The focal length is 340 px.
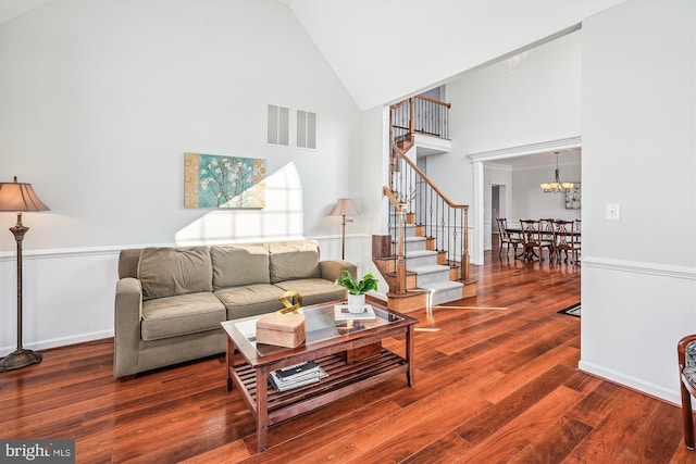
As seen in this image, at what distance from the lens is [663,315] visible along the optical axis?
2.17 m

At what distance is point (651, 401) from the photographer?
7.10ft

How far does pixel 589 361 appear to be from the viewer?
2535 mm

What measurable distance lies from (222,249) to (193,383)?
1410 millimetres

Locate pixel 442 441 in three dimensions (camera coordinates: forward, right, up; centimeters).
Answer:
(180, 50, -112)

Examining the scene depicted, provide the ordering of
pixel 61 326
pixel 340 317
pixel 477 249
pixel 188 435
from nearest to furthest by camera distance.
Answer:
pixel 188 435 < pixel 340 317 < pixel 61 326 < pixel 477 249

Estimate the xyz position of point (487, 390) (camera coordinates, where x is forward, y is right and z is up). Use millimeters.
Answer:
(2307, 952, -1082)

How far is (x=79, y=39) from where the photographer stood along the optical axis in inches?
121

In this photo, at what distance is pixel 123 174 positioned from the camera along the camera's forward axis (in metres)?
3.28

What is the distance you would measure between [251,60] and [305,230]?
2124 millimetres

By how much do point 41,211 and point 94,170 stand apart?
538 mm

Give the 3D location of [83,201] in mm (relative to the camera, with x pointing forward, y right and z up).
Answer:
(3117, -2438, 280)

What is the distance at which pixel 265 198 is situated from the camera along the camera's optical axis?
407 cm

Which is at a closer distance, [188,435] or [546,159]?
[188,435]

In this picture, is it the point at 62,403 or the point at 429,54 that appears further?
the point at 429,54

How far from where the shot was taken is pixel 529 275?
6.18m

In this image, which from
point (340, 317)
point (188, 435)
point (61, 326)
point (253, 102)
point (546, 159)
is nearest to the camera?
point (188, 435)

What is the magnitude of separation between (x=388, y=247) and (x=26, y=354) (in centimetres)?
373

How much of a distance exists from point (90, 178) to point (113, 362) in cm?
168

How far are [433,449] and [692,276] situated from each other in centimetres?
186

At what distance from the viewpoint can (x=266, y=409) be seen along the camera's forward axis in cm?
178

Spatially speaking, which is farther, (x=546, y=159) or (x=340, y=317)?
(x=546, y=159)

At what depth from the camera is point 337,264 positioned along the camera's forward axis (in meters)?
3.72
